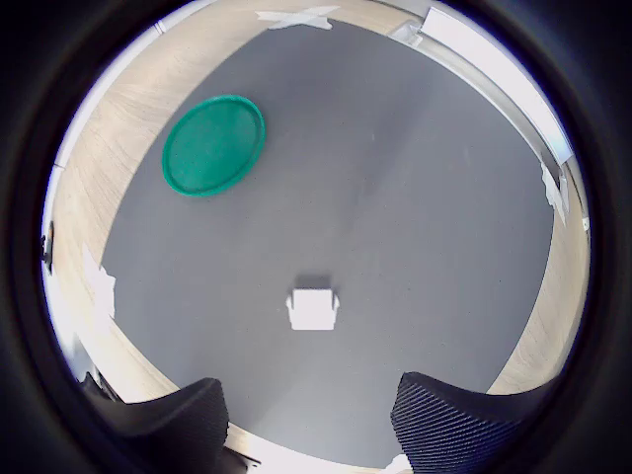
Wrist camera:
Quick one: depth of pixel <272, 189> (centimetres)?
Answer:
17.9
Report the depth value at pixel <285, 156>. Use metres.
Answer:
0.180
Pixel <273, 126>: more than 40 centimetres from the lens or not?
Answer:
no
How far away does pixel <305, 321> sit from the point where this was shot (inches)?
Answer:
6.5
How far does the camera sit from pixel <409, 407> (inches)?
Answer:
2.7
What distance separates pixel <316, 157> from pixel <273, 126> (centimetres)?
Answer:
4.1
